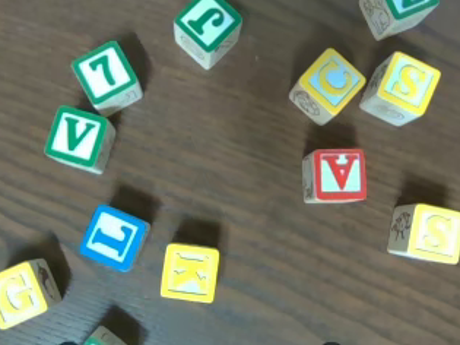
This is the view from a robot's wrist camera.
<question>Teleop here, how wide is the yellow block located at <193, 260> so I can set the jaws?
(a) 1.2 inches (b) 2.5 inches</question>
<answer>a</answer>
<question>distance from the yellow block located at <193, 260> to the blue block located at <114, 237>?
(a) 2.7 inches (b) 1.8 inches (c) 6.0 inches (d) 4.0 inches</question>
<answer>b</answer>
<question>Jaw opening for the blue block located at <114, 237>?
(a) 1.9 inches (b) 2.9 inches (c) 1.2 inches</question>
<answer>c</answer>
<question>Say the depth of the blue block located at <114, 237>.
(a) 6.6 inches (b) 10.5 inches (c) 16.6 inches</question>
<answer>b</answer>
